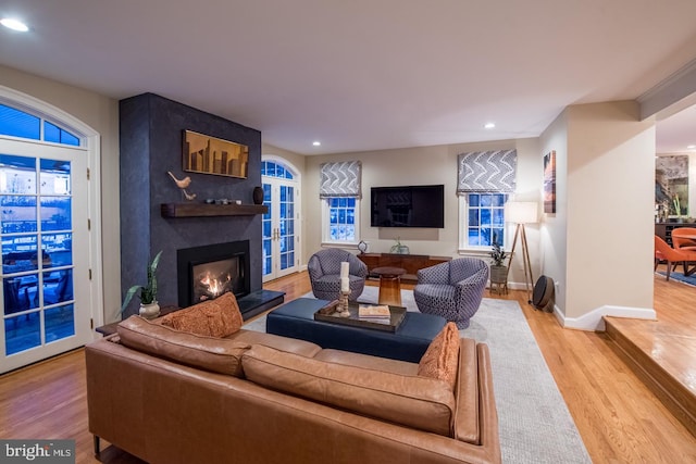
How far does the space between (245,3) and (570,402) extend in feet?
11.4

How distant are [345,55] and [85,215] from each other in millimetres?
3091

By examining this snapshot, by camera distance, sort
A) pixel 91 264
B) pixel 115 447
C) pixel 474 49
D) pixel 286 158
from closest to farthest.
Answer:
1. pixel 115 447
2. pixel 474 49
3. pixel 91 264
4. pixel 286 158

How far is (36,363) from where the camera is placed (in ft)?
9.65

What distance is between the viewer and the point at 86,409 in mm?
2299

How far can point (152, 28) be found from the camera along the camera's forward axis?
7.04ft

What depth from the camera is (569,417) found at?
7.07ft

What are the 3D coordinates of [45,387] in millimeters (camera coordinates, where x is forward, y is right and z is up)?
(2549, -2438, -1252)

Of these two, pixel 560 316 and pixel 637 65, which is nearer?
pixel 637 65

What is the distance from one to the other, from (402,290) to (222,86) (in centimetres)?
408

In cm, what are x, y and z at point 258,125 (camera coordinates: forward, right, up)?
(461, -131, 155)

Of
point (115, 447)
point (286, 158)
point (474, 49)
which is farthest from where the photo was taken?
point (286, 158)

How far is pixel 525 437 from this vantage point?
6.46 ft

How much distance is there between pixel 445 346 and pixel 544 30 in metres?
2.21

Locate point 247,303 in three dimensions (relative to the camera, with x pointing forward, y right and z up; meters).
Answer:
(4.32, -1.37, -0.98)

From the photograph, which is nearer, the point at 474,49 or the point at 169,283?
the point at 474,49

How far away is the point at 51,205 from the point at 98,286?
3.05 feet

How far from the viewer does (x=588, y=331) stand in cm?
366

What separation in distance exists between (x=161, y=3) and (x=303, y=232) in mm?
5540

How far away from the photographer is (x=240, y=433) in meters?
1.34

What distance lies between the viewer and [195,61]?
264cm

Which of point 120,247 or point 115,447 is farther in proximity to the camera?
point 120,247

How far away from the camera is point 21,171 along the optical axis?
2.85 metres
